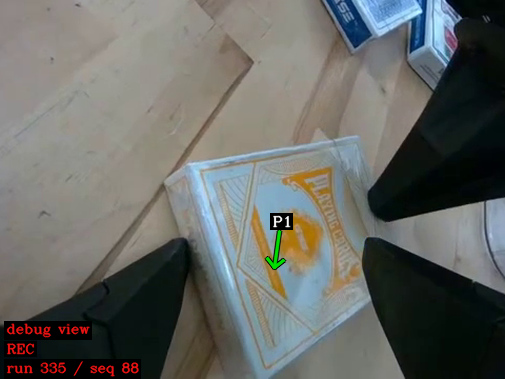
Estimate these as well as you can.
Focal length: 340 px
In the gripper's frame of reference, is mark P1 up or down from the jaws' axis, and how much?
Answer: down 0.002 m
